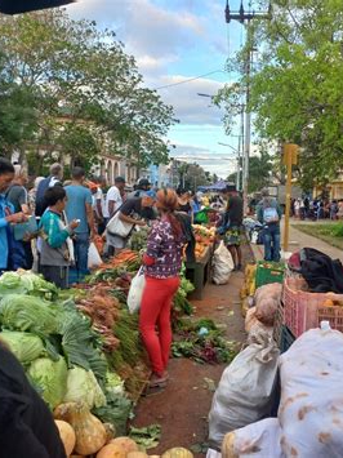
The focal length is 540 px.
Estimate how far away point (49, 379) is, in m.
3.193
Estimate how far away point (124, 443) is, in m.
3.294
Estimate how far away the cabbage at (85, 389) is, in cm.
343.6
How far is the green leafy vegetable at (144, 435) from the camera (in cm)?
407.8
